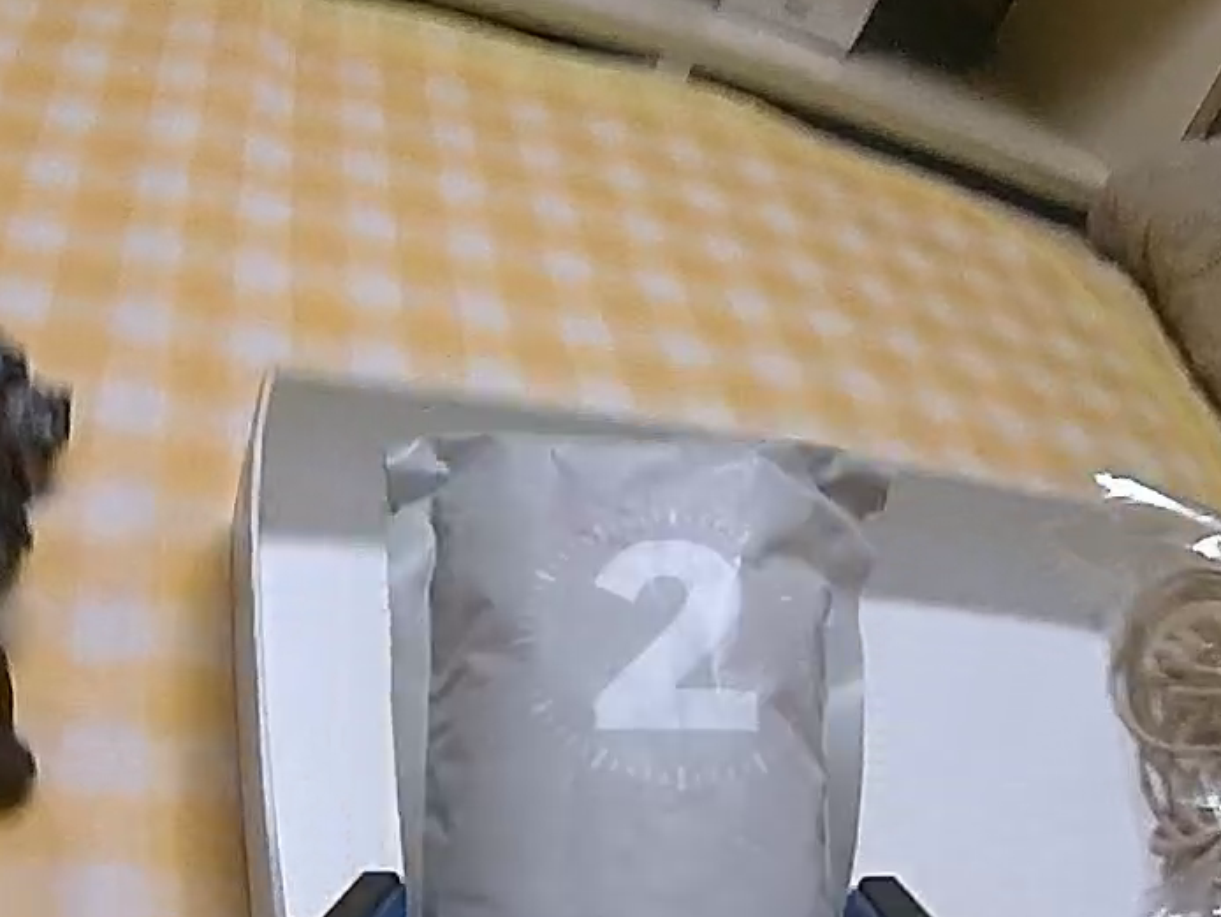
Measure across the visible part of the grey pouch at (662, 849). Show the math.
Physical size ≈ 4.6 cm
Edges: (405, 849), (854, 849)
Size in pixels = 854 − 405 = 449 px
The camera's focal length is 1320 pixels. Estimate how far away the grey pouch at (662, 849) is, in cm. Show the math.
Distance from the camera = focal length × physical size ÷ size in pixels = 1320 × 4.6 ÷ 449 = 13.5 cm
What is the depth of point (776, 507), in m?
0.14
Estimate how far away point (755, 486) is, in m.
0.14
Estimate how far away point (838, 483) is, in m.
0.15
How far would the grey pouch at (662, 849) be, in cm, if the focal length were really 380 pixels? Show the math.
Distance from the camera = focal length × physical size ÷ size in pixels = 380 × 4.6 ÷ 449 = 3.9 cm
